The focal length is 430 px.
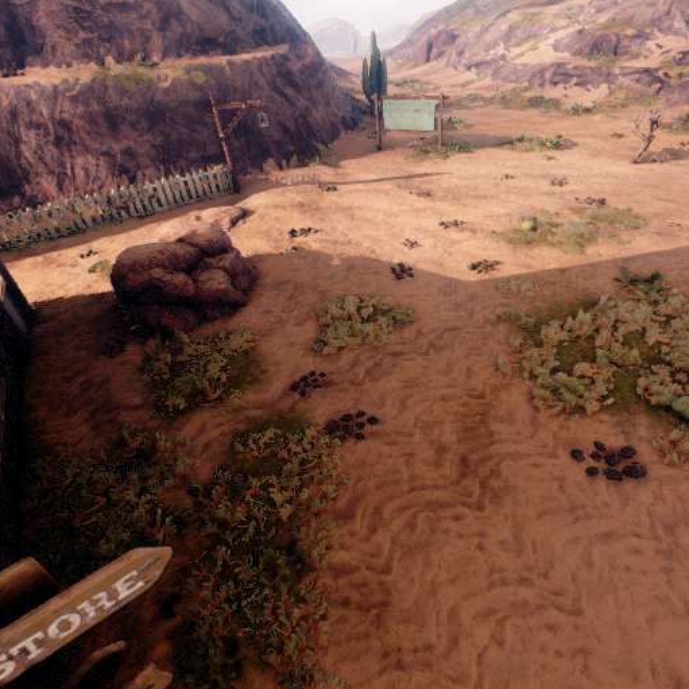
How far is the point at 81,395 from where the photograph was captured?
769 cm

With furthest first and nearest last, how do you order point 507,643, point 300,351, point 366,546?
point 300,351 → point 366,546 → point 507,643

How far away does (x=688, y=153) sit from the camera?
15.7m

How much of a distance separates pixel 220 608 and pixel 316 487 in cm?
168

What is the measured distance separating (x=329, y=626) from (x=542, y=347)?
18.7 feet

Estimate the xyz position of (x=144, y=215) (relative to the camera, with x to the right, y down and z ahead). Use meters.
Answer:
(-6.44, -4.19, 14.64)

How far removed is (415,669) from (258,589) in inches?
69.4

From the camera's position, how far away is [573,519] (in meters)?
4.99

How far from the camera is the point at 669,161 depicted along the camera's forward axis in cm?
1524

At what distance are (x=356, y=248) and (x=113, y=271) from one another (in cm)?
565

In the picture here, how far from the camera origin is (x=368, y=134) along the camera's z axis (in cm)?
2248

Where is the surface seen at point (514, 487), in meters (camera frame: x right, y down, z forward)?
(2.21, 1.85, 5.39)

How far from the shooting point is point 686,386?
252 inches

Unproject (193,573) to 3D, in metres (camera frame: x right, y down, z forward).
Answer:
(-1.64, 2.52, 4.78)

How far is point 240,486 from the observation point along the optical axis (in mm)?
5699

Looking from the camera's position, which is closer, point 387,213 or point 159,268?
point 159,268

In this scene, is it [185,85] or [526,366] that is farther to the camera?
[185,85]

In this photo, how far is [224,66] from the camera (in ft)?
59.7

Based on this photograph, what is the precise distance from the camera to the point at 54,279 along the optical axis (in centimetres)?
1159

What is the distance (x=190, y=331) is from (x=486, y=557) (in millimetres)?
6939

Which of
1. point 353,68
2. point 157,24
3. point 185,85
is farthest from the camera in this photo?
point 353,68

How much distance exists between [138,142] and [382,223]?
31.6ft
